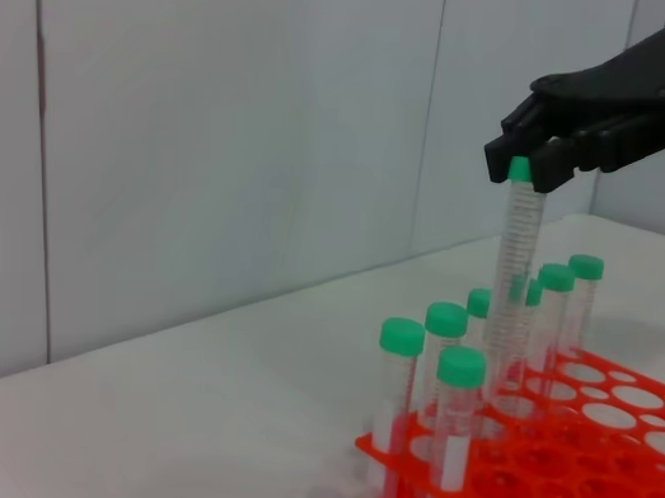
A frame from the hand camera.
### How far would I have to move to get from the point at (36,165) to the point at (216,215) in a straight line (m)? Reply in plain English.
The 3D distance between the point at (36,165) and the point at (216,215) comes to 0.153 m.

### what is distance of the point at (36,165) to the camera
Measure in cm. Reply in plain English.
The distance between the lens and the point at (36,165) is 49.3 cm.

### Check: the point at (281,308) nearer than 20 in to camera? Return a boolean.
false

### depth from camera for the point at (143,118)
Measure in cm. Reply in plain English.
Looking through the camera, the point at (143,118) is about 53.4 cm away.

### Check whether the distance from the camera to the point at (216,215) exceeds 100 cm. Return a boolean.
false

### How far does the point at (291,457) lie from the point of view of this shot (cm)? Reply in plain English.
From the viewpoint of this photo, the point at (291,457) is 45.9 cm away.

